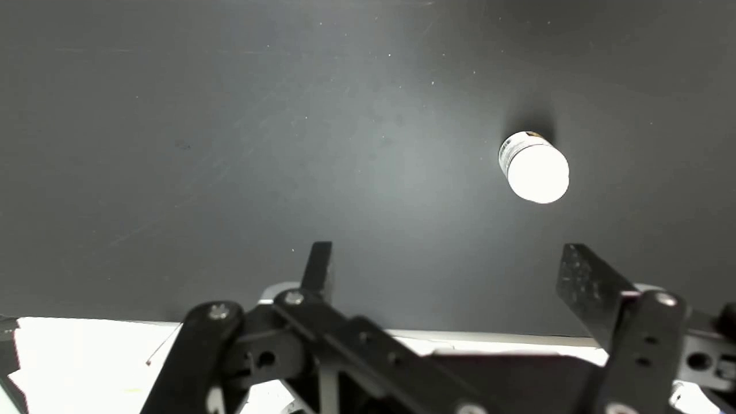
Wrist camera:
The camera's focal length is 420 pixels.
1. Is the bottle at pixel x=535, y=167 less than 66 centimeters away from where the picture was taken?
yes
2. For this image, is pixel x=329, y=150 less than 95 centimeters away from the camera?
yes
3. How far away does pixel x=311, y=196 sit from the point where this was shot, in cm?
54.3 centimeters
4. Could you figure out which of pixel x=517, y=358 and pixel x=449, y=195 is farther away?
pixel x=449, y=195
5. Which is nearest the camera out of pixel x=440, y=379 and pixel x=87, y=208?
pixel x=440, y=379
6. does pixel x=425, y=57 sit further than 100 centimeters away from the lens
no
